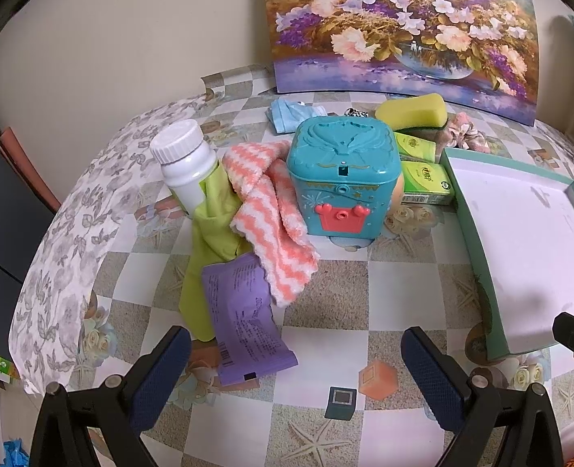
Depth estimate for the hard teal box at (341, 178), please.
16 cm
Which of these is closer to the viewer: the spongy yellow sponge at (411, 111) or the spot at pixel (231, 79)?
the spongy yellow sponge at (411, 111)
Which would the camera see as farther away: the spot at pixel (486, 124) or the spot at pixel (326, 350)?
the spot at pixel (486, 124)
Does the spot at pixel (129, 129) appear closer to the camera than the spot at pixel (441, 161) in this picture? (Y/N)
N
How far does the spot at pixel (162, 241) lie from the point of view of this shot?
26 cm
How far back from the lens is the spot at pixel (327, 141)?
17 cm
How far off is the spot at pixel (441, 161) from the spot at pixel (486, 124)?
24 cm
